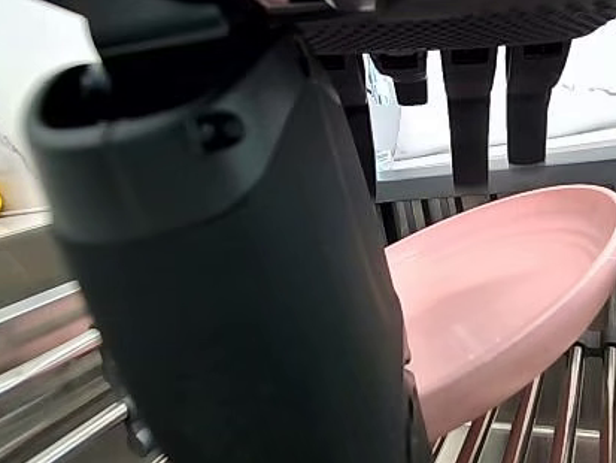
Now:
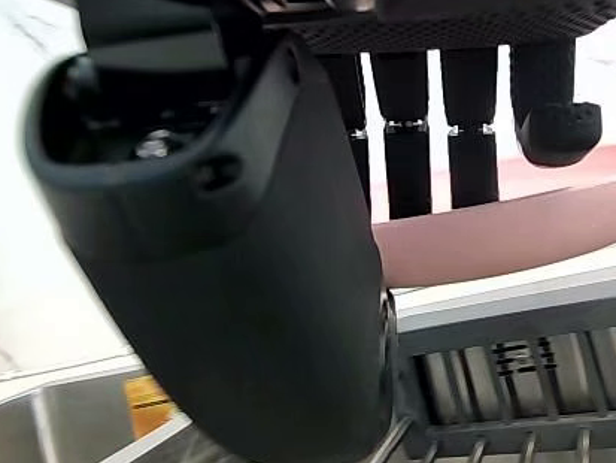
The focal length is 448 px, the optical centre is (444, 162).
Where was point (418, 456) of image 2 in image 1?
hidden
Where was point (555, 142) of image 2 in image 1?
moved
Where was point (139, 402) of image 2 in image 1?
hidden
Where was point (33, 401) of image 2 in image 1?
hidden
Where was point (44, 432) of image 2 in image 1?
hidden
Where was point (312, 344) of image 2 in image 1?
on the gripper
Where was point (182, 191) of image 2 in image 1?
on the gripper
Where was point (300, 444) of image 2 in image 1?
on the gripper
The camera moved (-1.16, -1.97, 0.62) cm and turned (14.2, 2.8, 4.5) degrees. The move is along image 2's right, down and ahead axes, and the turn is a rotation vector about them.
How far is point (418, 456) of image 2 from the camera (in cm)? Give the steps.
In image 1: hidden, so can't triangulate
Depth ≈ 26.5 cm
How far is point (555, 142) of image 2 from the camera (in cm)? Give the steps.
In image 1: it moved, so can't triangulate
Depth ≈ 11.9 cm
